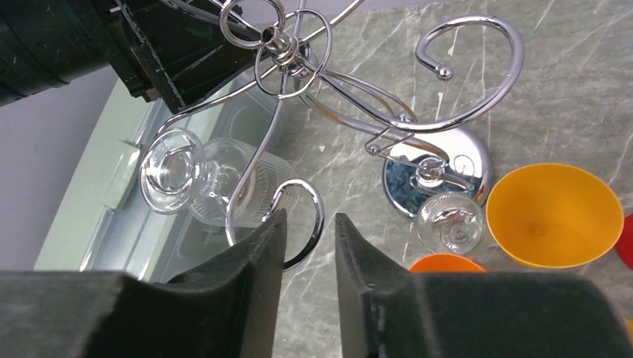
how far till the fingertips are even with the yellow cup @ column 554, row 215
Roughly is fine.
roughly 9 cm

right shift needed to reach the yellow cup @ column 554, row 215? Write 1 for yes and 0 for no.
1

